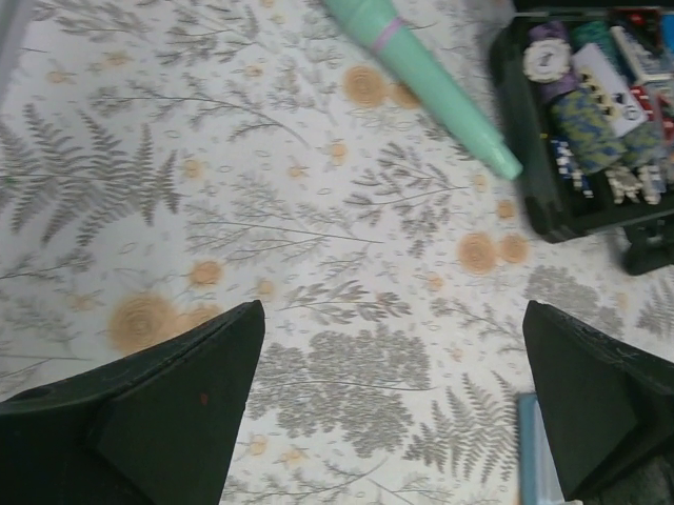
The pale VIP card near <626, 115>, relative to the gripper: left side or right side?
right
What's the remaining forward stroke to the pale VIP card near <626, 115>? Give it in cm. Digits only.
27.5
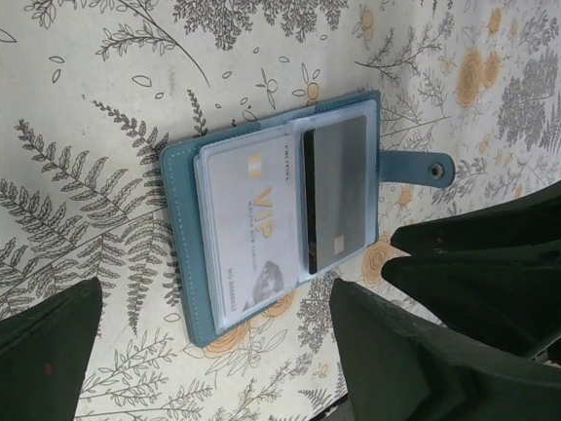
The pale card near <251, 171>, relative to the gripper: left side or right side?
right
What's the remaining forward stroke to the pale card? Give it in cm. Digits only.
7.1
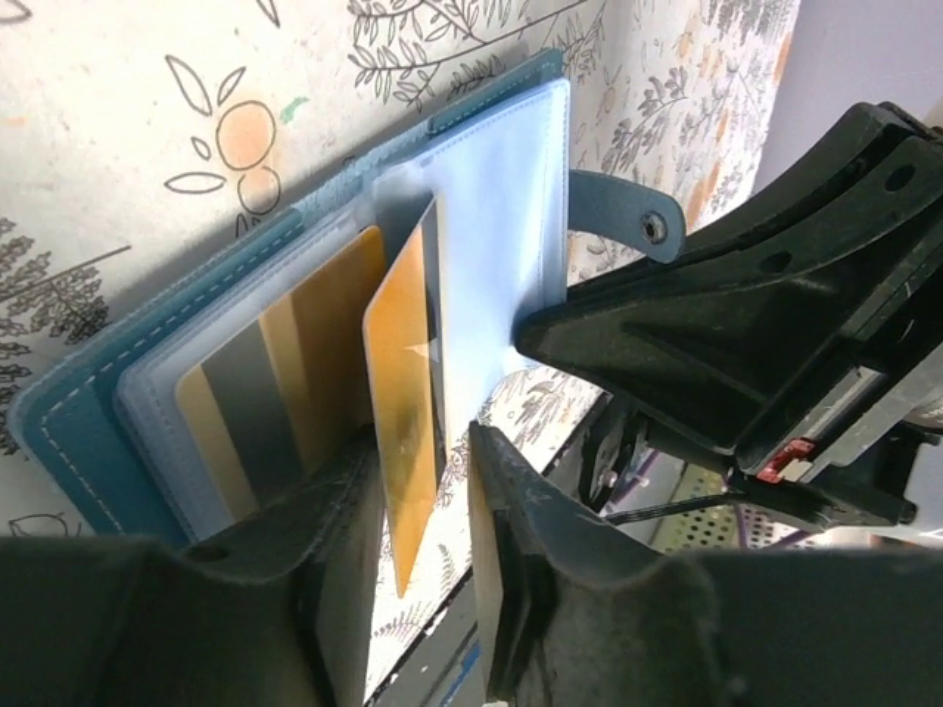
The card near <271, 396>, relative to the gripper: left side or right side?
left
